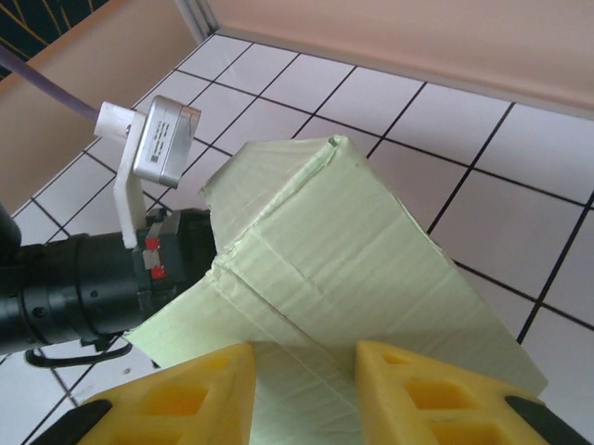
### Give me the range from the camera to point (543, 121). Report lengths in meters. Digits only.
0.363

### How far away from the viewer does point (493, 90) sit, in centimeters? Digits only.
40.2

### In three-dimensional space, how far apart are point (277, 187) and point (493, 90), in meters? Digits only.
0.415

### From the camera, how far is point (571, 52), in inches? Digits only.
13.7

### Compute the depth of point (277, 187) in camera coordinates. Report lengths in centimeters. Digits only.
8.3

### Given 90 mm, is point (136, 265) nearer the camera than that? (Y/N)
N.

